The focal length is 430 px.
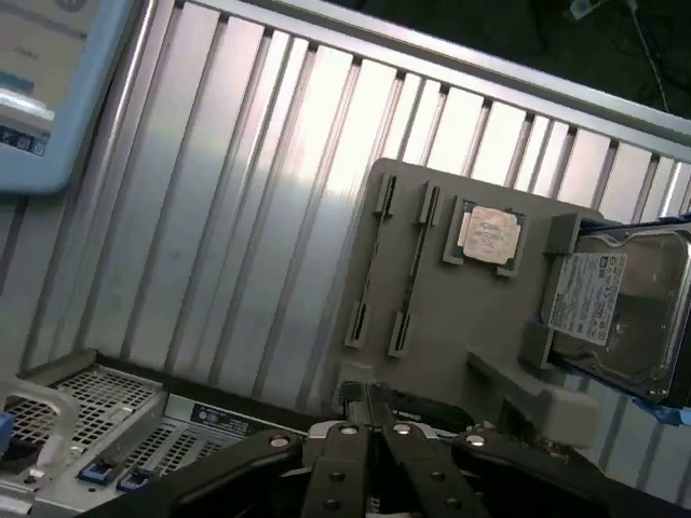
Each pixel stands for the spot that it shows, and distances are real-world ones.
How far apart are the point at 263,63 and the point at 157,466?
32.2 cm

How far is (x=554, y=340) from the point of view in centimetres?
33.0

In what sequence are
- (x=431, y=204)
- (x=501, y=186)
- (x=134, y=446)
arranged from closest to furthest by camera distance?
(x=134, y=446) < (x=431, y=204) < (x=501, y=186)

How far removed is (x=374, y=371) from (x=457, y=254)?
0.120 m

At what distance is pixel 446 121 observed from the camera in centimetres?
36.7

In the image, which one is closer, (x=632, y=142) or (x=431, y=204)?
(x=431, y=204)

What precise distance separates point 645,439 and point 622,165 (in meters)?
0.247

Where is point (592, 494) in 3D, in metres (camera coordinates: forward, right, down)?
(0.079, 0.046, 0.043)

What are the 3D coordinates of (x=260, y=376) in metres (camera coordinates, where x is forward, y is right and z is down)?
(0.362, -0.071, 0.096)

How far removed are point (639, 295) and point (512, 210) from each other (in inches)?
4.89

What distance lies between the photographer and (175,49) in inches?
14.12

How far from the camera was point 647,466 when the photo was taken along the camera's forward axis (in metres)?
0.380

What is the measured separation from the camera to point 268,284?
1.191 feet

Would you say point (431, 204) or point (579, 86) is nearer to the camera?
point (431, 204)

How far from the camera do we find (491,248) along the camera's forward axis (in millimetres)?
351

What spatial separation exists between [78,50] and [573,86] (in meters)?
0.409

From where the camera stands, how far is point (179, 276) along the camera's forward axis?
36.0 cm

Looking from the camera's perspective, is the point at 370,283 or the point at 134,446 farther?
the point at 370,283

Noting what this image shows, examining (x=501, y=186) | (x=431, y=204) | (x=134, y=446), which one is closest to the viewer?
(x=134, y=446)

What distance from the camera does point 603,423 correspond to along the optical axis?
1.243 ft

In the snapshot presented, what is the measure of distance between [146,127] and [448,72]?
0.263 m

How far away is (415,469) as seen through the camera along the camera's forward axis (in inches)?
3.38

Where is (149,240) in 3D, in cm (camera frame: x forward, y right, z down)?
(35.9, -16.5, -2.0)
